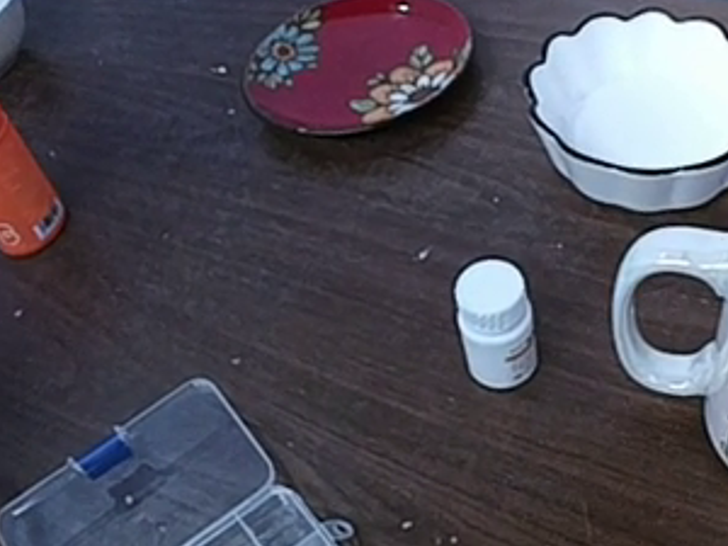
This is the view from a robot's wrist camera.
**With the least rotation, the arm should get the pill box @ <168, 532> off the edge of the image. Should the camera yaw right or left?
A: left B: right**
B

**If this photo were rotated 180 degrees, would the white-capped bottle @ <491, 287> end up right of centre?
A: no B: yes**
A

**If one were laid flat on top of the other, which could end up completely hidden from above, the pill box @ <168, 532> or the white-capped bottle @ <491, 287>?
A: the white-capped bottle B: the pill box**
A

